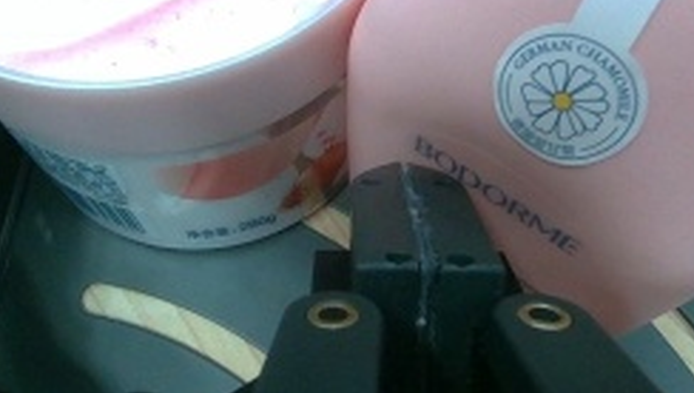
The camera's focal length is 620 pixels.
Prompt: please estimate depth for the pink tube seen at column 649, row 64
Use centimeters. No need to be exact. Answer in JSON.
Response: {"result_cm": 8}

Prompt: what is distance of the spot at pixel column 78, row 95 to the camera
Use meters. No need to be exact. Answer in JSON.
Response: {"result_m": 0.09}

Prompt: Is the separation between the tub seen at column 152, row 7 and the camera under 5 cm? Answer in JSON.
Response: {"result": false}

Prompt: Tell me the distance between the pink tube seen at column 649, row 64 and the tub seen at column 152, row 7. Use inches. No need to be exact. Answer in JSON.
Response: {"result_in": 3}

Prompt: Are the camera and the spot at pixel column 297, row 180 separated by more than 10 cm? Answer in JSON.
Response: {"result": true}

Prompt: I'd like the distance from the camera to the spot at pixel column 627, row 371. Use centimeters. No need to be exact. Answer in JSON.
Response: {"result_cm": 6}

